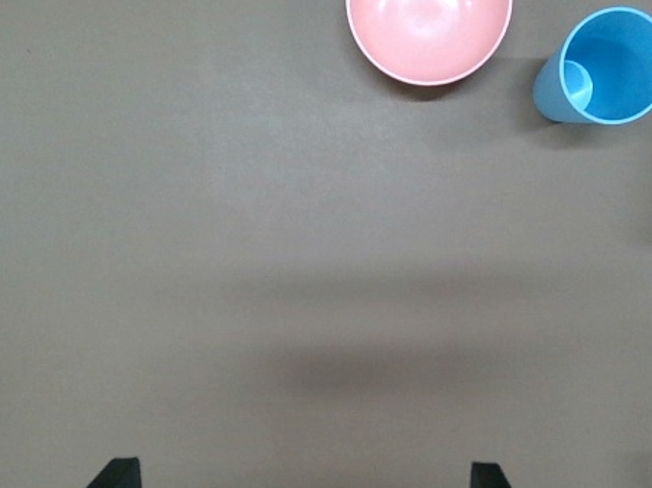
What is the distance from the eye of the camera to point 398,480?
0.55m

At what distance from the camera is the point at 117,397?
556 mm

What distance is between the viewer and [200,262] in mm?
538

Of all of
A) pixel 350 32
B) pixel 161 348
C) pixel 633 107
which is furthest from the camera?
pixel 161 348

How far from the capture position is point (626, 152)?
50.9cm

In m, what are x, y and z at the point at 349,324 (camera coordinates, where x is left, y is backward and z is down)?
(-0.023, -0.537, 0.078)

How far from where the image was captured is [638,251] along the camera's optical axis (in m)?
0.52

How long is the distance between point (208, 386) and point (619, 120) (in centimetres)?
43.1

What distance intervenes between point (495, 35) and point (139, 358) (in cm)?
43.9

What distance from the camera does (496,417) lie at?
538 millimetres

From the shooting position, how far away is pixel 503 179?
517 millimetres

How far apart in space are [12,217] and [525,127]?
0.49m

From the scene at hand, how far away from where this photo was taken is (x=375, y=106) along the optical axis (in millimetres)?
517

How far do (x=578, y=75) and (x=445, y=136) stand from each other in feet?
0.42

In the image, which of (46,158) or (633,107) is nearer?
(633,107)

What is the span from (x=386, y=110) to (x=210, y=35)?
174mm

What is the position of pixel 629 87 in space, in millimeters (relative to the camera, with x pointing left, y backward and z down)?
(-243, -442, -125)

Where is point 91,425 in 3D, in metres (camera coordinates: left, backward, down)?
(0.235, -0.560, 0.183)

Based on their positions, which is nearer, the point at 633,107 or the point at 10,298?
the point at 633,107

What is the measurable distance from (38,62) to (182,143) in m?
0.15

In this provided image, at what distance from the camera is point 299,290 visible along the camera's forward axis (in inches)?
21.10

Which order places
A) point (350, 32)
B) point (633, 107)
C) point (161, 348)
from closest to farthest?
point (633, 107)
point (350, 32)
point (161, 348)
